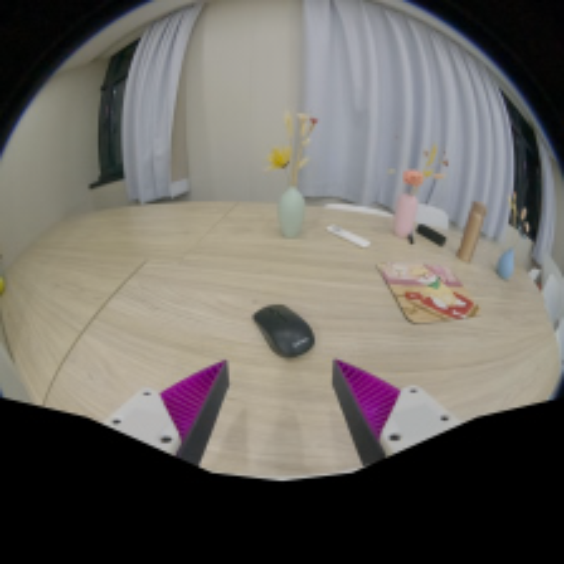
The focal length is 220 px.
Question: Depth to the mouse, please.
Answer: 0.289 m

Question: For a two-finger grasp, how wide is the mouse?
Answer: 0.052 m

